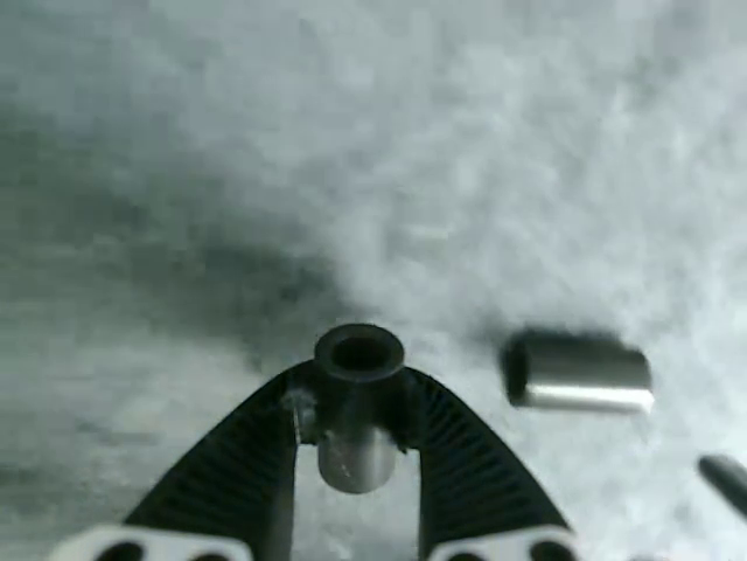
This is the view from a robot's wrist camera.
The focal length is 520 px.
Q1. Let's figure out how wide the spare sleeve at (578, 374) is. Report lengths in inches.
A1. It's about 0.8 inches across.

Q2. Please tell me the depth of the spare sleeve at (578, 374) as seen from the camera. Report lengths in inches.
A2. Close to 5.1 inches.

